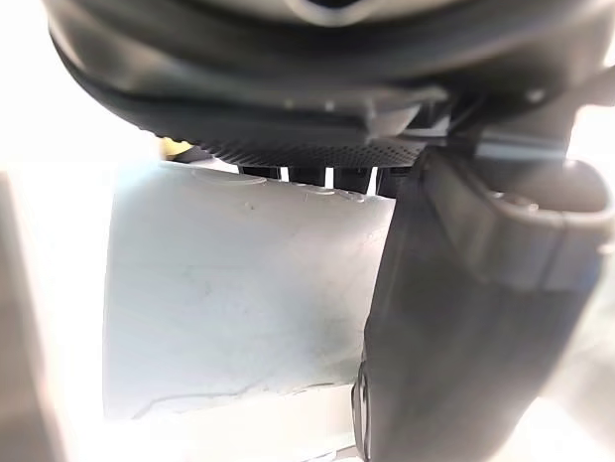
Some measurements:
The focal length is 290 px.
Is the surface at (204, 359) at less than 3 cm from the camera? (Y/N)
N.
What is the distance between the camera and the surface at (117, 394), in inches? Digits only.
3.0
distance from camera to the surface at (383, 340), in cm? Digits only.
6.6
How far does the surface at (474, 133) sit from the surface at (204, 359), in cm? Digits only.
7.9
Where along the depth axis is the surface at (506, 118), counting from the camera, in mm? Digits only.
43
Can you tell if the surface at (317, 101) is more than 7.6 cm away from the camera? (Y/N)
N.
